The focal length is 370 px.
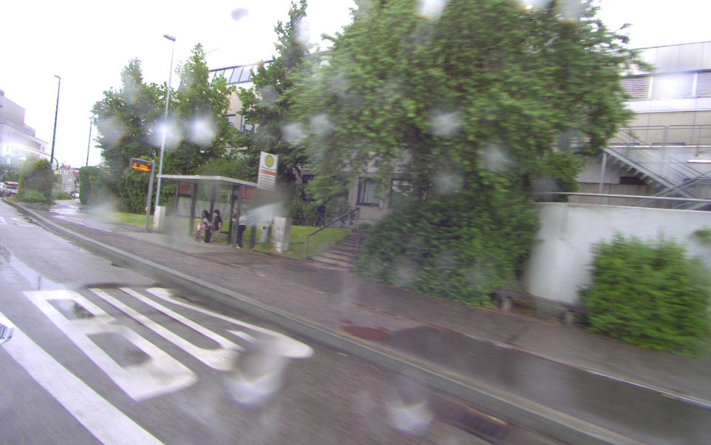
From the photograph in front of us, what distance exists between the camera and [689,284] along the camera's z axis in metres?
6.72

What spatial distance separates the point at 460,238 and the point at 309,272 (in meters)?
4.20

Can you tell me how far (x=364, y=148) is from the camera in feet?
26.9

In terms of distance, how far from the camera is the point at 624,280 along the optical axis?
7.09m

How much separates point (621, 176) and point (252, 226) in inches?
695

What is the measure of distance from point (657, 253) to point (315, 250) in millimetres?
9456

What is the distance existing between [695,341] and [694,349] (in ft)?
0.55

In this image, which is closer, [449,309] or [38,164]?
[449,309]

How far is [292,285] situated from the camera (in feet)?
27.0

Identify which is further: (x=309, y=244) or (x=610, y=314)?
(x=309, y=244)

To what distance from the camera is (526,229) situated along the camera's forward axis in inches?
373

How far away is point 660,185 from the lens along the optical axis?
56.0 ft

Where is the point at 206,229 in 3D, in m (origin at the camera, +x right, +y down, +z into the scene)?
(-6.09, -0.11, 14.83)

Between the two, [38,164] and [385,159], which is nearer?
[385,159]

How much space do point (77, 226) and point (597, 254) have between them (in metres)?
17.4

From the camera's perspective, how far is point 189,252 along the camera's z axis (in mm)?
11379

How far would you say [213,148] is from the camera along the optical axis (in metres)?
26.9

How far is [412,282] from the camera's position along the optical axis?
9.57 m

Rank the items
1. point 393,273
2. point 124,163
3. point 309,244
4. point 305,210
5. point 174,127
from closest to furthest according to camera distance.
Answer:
point 393,273 < point 309,244 < point 305,210 < point 174,127 < point 124,163

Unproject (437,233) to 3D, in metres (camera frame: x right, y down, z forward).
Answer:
(2.01, 0.02, 9.18)

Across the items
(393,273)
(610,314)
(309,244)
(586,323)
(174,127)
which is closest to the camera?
(610,314)

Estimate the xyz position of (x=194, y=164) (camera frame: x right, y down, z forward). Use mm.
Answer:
(-11786, -4752, 26585)

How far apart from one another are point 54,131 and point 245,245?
122 feet
